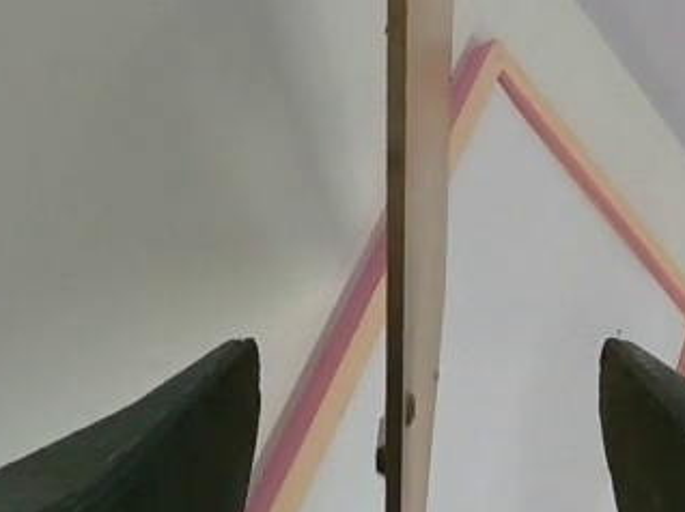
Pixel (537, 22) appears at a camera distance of 63.1 centimetres.
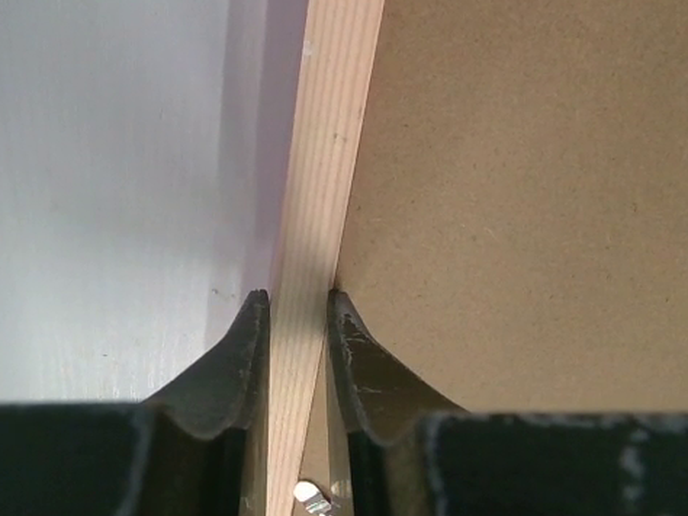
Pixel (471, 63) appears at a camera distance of 13.1 centimetres.
